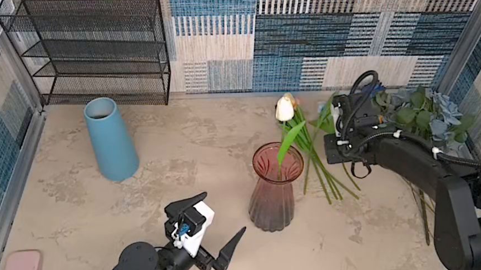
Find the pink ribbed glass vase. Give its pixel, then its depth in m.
(273, 210), 1.022 m
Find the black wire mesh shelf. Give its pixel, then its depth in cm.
(81, 40), 112.4 cm
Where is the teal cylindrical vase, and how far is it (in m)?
(114, 152), 0.974 m
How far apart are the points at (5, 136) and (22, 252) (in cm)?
33.3
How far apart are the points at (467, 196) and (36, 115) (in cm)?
113.9
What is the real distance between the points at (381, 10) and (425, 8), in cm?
10.9
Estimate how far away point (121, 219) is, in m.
0.993
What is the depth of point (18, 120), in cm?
117.2
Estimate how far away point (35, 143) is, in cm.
114.6
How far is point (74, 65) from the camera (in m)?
1.180
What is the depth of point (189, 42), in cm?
114.6
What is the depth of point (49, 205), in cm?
101.4
